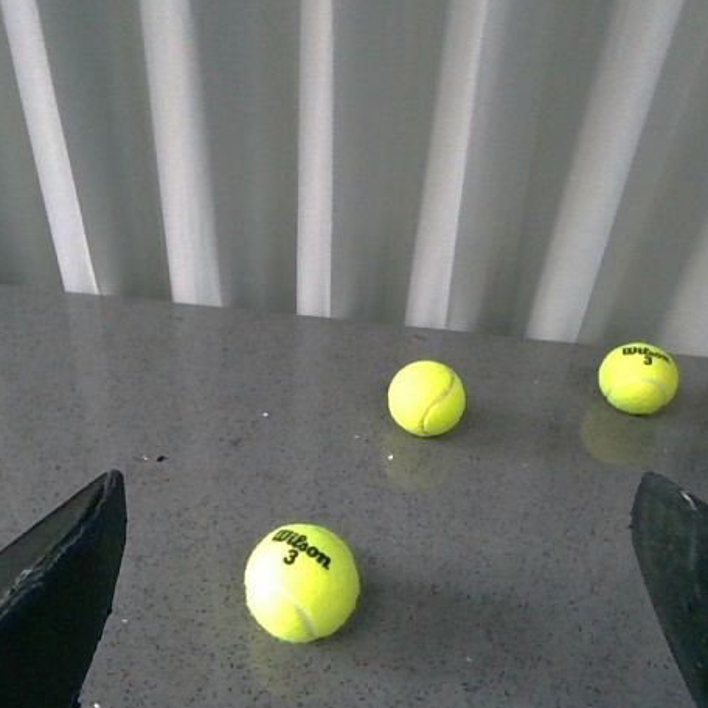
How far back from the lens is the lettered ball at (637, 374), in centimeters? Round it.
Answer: 58 centimeters
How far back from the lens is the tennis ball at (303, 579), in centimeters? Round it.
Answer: 34 centimeters
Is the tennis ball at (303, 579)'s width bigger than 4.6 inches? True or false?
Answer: false
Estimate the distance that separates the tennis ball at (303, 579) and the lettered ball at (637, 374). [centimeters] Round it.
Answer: 40 centimeters
